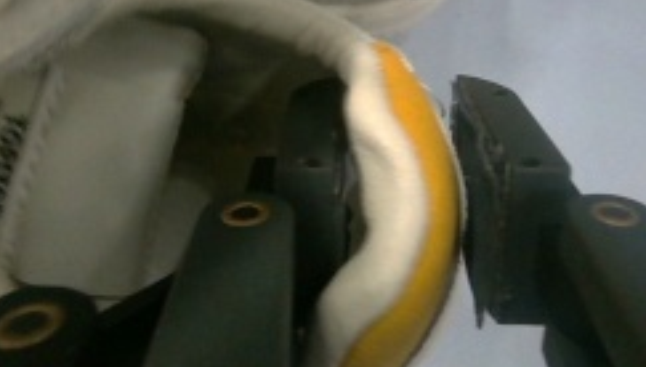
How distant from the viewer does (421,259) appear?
0.213 feet

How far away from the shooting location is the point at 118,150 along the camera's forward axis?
0.264 ft

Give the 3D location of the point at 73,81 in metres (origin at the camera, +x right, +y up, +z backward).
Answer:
(-0.032, 0.013, -0.076)

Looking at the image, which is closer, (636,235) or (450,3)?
(636,235)

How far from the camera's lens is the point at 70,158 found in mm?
79

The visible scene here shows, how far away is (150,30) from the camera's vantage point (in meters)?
0.079

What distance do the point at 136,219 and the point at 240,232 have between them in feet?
0.070

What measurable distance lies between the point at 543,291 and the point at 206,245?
0.147 feet

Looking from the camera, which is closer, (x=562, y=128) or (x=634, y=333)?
(x=634, y=333)

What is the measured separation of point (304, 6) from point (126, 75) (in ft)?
0.084

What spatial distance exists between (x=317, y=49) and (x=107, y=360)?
46mm

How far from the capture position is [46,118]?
7.6cm

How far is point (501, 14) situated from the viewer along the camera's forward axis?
156 millimetres

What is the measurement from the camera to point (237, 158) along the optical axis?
11.3cm

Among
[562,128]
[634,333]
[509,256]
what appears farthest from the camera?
[562,128]

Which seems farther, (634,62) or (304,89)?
(634,62)

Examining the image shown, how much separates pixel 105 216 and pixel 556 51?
12.4cm

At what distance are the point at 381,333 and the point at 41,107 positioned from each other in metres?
0.051

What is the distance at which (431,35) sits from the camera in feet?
0.515

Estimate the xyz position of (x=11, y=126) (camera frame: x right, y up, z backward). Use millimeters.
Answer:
(-39, 7, -75)

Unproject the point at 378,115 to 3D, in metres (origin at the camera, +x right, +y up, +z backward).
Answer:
(0.007, 0.008, -0.066)

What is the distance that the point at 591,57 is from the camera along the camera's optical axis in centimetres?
15.1

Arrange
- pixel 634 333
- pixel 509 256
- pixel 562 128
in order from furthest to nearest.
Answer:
pixel 562 128
pixel 509 256
pixel 634 333
